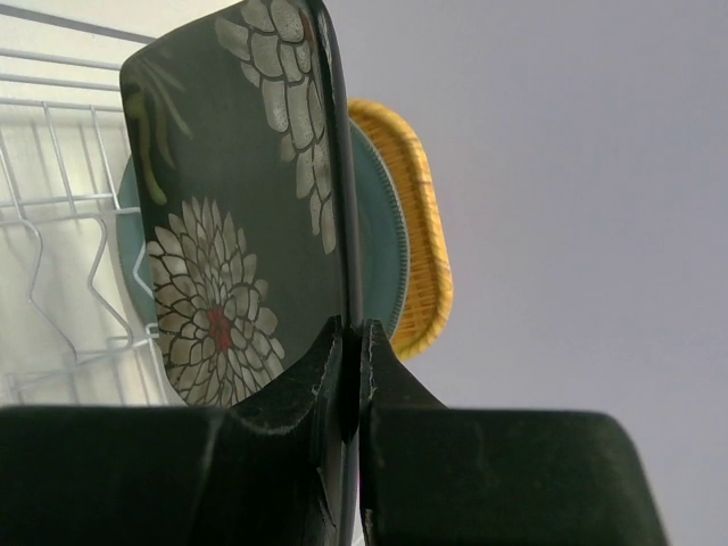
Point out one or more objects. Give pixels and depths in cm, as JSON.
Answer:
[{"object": "yellow-orange plate", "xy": [423, 228], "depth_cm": 31.0}, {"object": "teal plate", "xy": [386, 217], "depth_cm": 25.1}, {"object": "dark floral plate", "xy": [229, 228], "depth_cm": 19.8}]

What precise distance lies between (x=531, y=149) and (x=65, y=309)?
1.127ft

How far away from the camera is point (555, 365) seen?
0.338 metres

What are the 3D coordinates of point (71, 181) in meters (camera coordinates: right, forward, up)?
(-0.209, 0.306, 0.062)

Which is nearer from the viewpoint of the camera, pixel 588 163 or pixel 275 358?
pixel 275 358

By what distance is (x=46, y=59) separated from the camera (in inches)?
11.58

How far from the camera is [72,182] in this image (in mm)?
306

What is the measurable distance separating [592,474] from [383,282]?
228 mm

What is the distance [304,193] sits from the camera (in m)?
0.156

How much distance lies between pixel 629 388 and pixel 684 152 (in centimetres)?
16.0

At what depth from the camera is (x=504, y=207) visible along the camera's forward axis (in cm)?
34.0

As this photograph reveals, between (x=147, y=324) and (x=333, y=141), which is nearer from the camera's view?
(x=333, y=141)

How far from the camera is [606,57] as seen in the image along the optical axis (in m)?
0.285

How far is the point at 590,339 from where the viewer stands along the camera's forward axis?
320 millimetres

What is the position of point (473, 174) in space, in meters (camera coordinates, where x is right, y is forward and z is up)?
(0.078, 0.350, 0.075)

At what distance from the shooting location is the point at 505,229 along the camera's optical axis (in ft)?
1.124

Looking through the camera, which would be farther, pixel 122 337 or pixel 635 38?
pixel 122 337

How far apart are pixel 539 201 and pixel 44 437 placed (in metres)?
0.332
